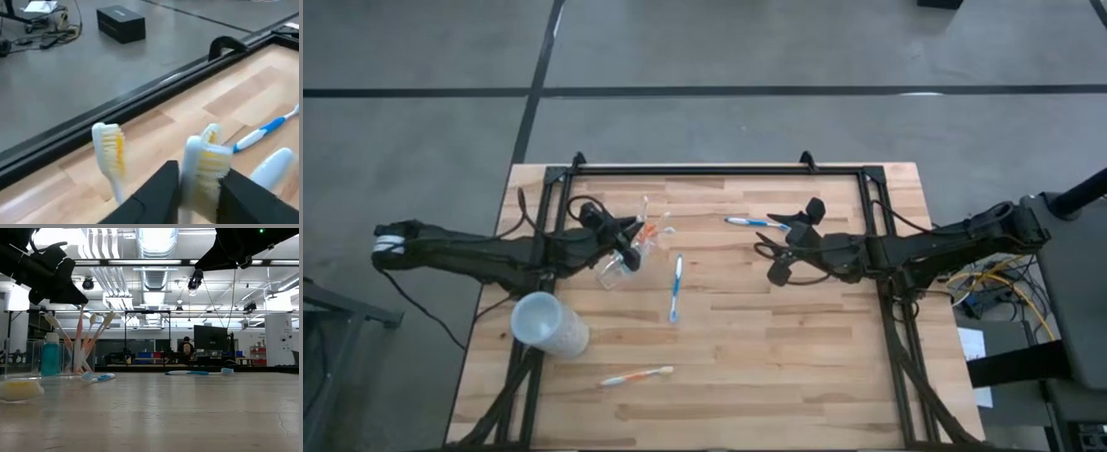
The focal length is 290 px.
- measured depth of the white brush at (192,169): 0.10 m
